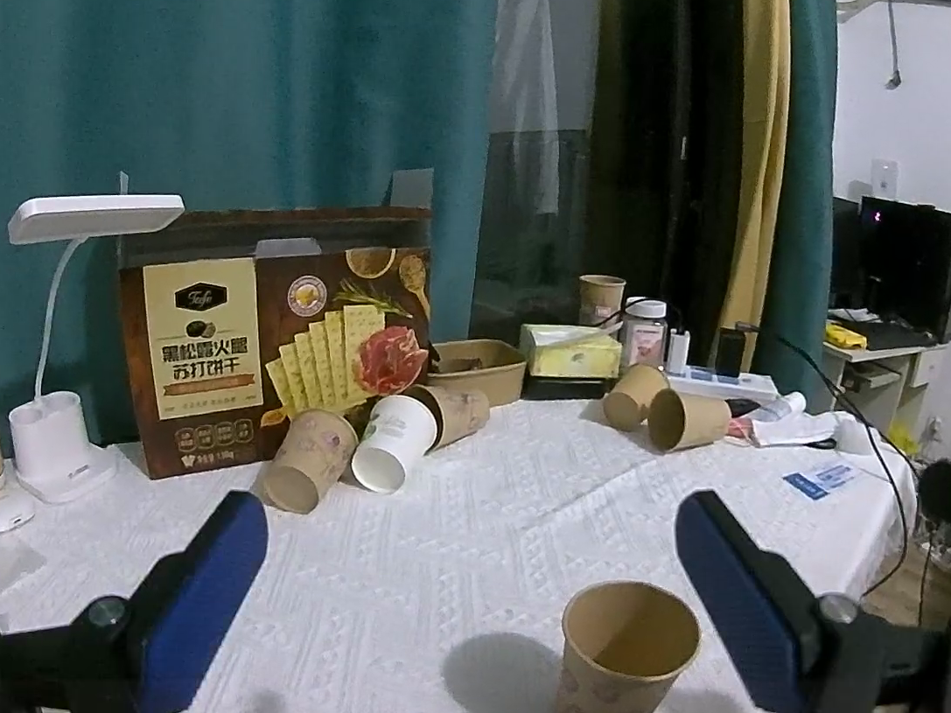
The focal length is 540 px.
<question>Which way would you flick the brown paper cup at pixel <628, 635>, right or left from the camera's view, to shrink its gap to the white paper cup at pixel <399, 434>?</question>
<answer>left</answer>
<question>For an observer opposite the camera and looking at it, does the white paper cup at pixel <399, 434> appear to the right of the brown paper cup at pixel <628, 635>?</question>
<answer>yes</answer>
